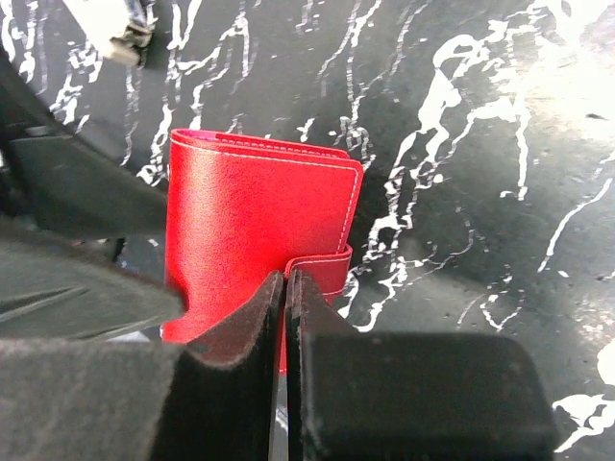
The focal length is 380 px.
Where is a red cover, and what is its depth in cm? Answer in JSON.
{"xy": [259, 206], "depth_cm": 13.7}
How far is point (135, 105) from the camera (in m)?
0.327
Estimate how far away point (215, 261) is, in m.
0.143
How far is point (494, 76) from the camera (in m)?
0.190
